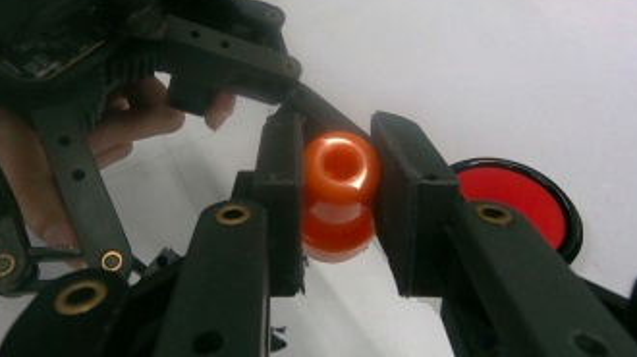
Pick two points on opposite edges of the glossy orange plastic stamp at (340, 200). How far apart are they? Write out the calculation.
Actual size ≈ 3.0 cm
Opposite edges: (338, 262), (343, 132)
Size in the image = √((343 - 338)² + (262 - 132)²) = 130 px
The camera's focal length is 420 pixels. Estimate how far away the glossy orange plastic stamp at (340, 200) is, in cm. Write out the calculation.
Distance = focal length · actual size / size in the image = 420 · 3.0 / 130 = 9.7 cm
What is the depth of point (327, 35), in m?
0.360
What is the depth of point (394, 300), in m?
0.185
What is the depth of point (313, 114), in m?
0.143
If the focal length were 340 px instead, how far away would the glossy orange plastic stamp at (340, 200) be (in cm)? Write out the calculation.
Distance = focal length · actual size / size in the image = 340 · 3.0 / 130 = 7.8 cm
